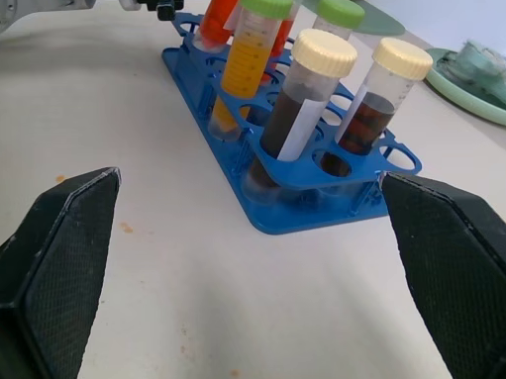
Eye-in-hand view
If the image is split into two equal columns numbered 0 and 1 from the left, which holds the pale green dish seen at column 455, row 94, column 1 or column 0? column 1
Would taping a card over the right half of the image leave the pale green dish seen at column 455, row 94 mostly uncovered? no
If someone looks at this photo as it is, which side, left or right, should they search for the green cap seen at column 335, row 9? right
